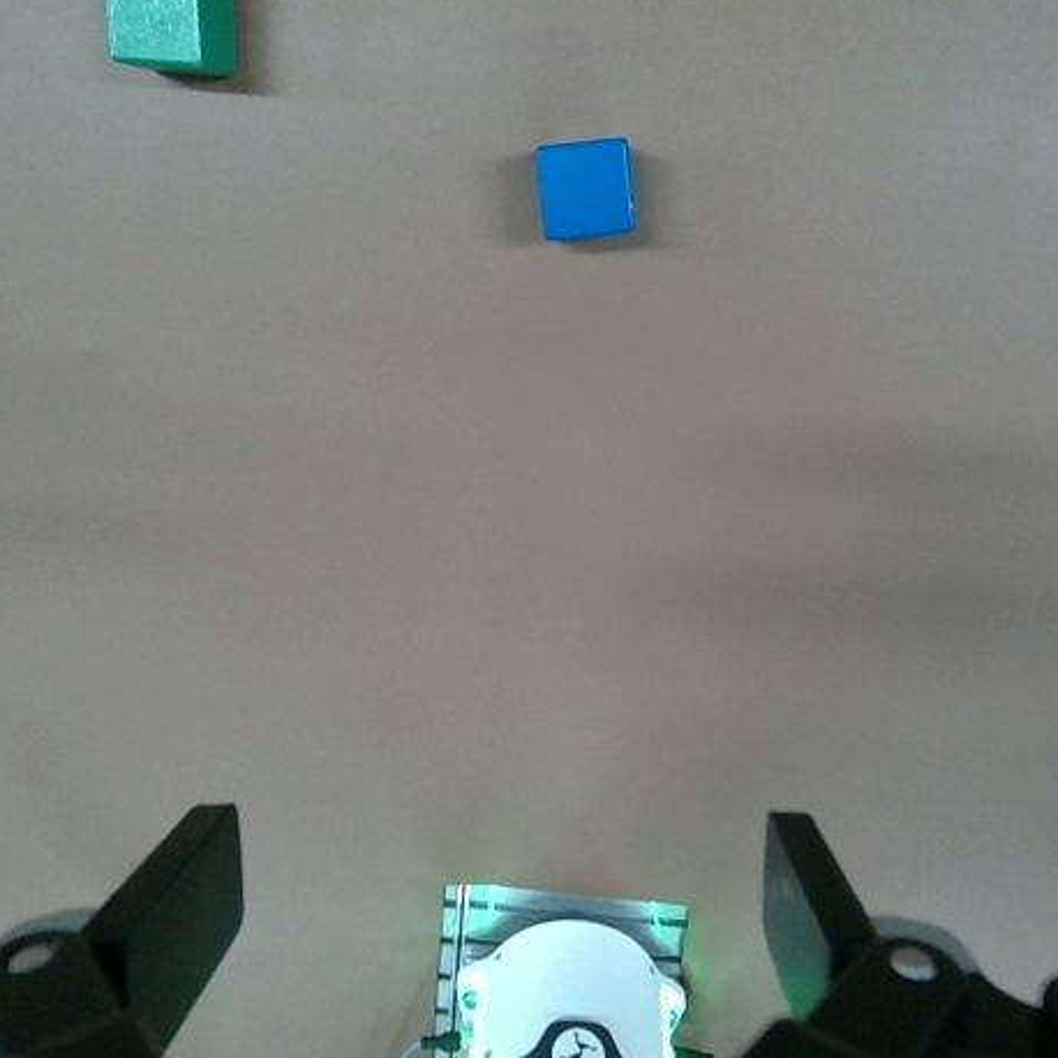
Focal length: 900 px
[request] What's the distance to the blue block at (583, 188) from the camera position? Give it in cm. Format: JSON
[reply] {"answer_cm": 48.4}
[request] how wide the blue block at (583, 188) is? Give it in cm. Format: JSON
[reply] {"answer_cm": 5.1}
